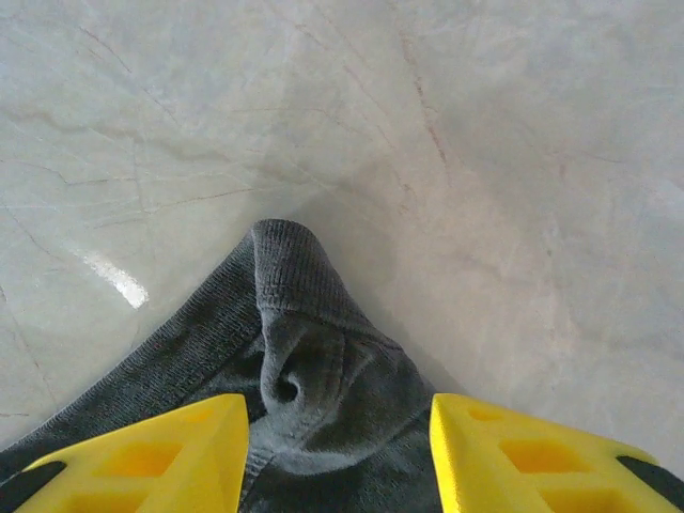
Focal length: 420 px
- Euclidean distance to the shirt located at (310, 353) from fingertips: 29 mm
